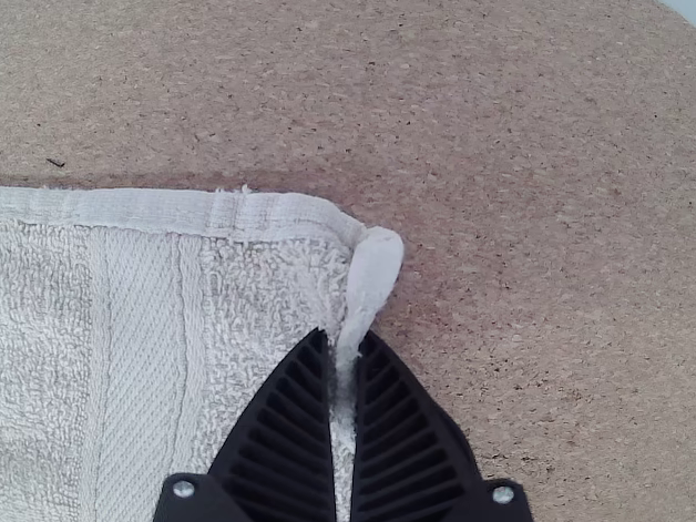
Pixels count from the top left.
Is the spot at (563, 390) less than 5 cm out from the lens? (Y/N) N
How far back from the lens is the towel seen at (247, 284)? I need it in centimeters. 13 cm
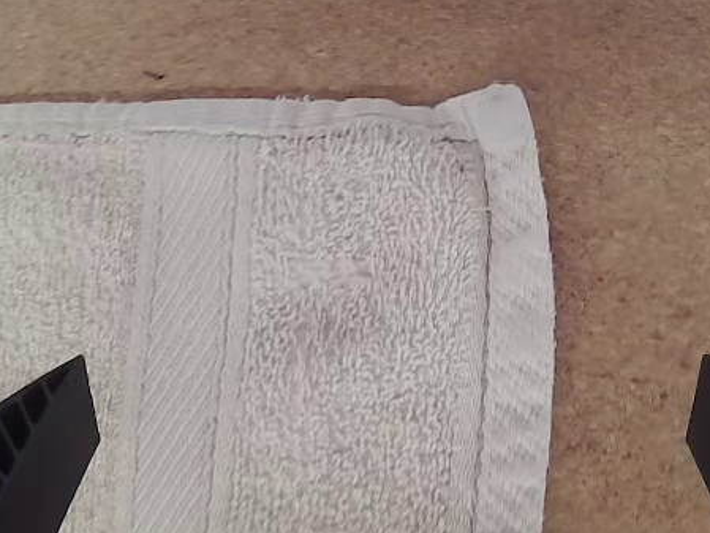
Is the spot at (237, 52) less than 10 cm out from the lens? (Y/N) N
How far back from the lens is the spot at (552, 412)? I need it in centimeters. 17 cm
